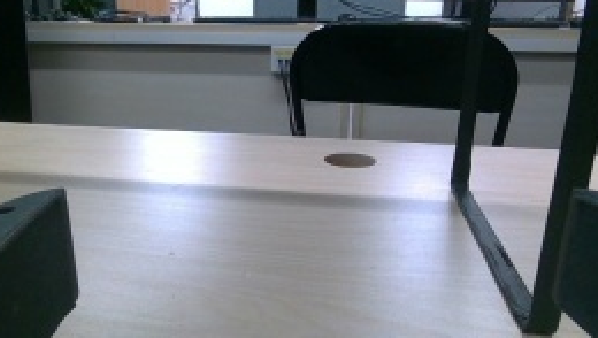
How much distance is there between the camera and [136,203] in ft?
1.459

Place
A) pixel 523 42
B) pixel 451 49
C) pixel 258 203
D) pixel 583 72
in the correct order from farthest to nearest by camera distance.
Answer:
pixel 523 42 > pixel 451 49 > pixel 258 203 > pixel 583 72

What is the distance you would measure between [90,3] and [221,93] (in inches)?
98.14

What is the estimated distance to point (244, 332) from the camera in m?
0.270

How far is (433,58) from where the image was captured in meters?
0.944

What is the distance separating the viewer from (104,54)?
1663 millimetres

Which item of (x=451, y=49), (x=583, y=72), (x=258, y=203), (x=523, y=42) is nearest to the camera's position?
(x=583, y=72)

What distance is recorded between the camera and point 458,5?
1.805 meters

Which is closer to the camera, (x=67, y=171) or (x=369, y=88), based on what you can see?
(x=67, y=171)

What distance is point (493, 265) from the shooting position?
14.02 inches

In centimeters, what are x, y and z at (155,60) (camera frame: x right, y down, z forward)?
(-48.3, -36.2, 165.3)

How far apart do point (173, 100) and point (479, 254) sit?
1.457m

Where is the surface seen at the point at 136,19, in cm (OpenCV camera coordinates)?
(-54.9, -50.6, 166.4)

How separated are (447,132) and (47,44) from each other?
1.367 metres

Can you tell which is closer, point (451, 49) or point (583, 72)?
point (583, 72)

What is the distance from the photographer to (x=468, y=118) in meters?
0.467

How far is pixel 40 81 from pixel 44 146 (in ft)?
4.232

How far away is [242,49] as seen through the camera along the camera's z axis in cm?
161.1

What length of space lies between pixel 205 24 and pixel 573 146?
4.910 feet

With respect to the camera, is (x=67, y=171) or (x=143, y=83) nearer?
(x=67, y=171)

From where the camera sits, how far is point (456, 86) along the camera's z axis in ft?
3.142

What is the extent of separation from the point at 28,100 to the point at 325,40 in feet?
3.199

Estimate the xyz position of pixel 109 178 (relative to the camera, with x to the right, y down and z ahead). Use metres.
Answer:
(-0.196, 0.009, 0.505)
